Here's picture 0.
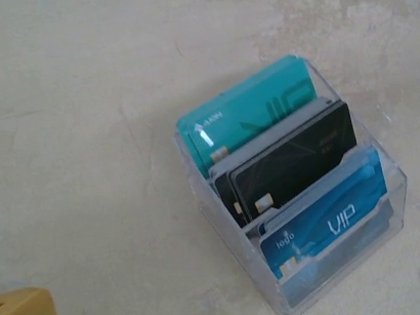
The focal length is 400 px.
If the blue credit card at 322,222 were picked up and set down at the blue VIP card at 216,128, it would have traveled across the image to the left.
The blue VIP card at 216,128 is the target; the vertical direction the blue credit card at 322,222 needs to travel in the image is up.
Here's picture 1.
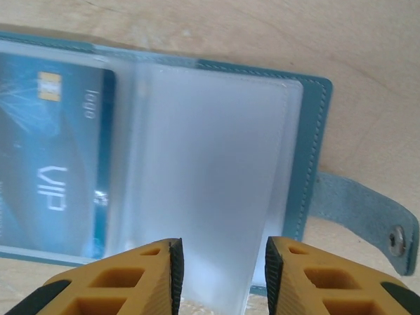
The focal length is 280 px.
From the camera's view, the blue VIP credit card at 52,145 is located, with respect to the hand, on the left.
